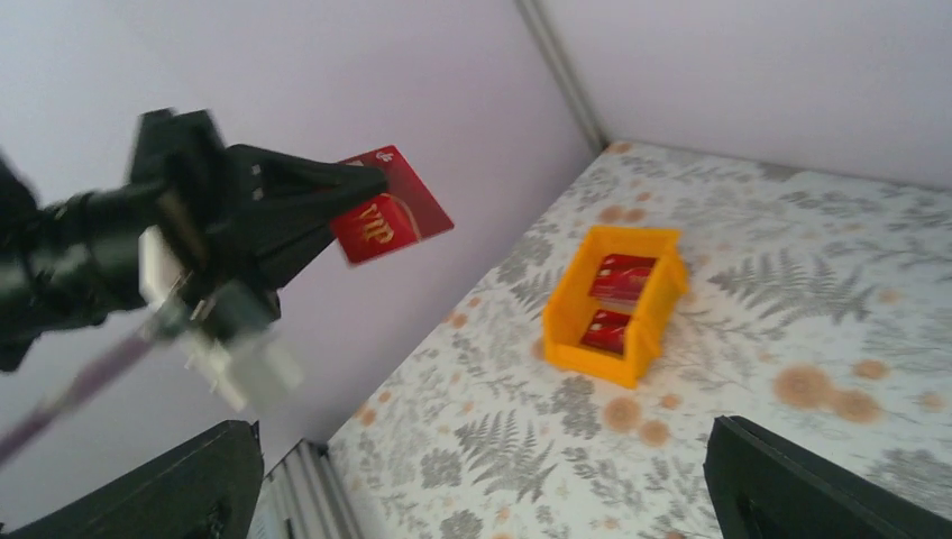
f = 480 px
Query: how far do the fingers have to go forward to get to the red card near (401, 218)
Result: 15.0 cm
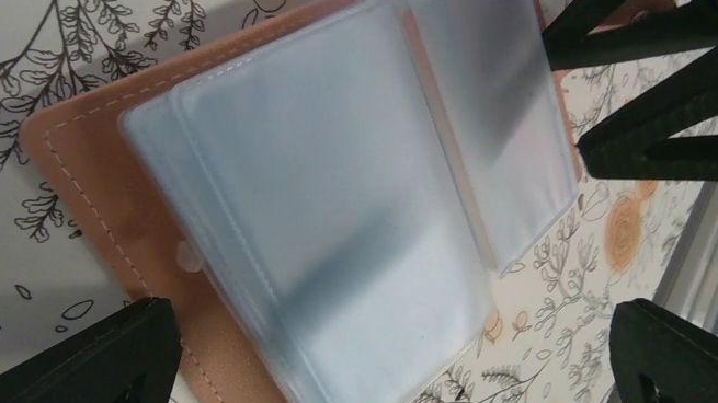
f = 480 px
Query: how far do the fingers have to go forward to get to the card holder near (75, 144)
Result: 0.7 cm
